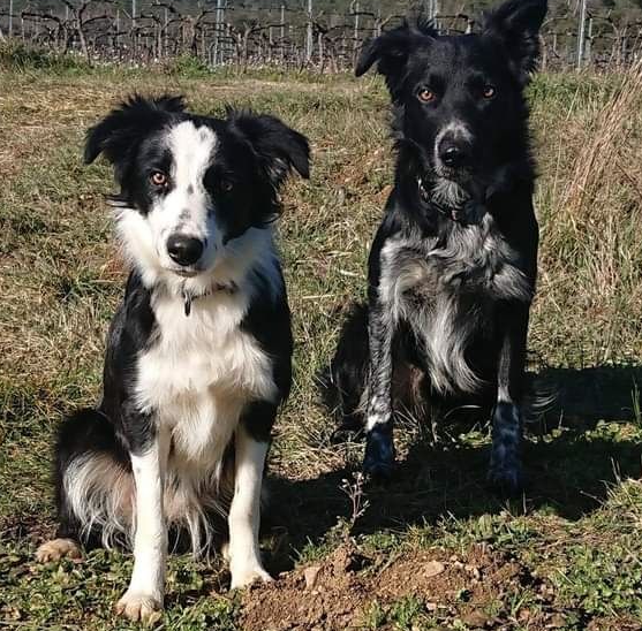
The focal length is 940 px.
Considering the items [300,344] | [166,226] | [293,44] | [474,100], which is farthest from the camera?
[293,44]

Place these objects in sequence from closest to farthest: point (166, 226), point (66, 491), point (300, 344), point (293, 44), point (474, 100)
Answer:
point (166, 226) → point (66, 491) → point (474, 100) → point (300, 344) → point (293, 44)

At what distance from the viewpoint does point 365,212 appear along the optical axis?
7.15m

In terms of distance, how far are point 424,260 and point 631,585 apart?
1642 millimetres

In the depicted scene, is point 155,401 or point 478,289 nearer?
point 155,401

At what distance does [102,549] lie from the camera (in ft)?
11.5

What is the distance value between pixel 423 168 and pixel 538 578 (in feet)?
6.00

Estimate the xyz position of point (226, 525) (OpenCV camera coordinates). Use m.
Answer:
(-0.36, 0.81, 3.62)

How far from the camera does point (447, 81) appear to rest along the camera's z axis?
4.02m

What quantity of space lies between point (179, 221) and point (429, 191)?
161 cm

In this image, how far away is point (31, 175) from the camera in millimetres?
7708

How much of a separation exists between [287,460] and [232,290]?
1.45 metres

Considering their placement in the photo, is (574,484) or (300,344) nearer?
(574,484)

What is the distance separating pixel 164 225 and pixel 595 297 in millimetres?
3940

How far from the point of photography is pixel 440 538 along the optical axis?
3.54 metres

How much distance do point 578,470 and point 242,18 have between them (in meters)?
31.8

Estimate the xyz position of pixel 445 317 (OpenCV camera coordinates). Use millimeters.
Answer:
(561, 8, 4223)

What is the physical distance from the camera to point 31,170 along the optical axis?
783cm

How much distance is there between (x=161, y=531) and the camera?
3.11m

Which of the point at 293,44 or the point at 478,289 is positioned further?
the point at 293,44

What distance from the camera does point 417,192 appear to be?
418 centimetres

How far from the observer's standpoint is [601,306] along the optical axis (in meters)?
6.04

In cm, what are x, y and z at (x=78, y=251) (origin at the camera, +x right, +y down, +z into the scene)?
(-171, -45, 665)
